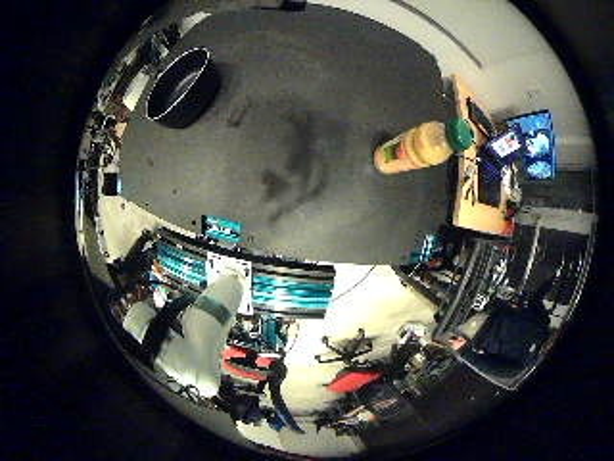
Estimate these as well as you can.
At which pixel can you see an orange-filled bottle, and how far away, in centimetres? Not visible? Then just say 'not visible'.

(419, 146), 18.4 cm

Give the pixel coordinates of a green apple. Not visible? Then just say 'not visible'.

not visible

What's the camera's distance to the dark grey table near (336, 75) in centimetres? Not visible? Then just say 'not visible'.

The dark grey table near (336, 75) appears at a camera distance of 31.0 cm.

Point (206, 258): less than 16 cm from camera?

No

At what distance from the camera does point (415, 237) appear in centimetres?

Judging by eye, point (415, 237) is 34.9 cm from the camera.

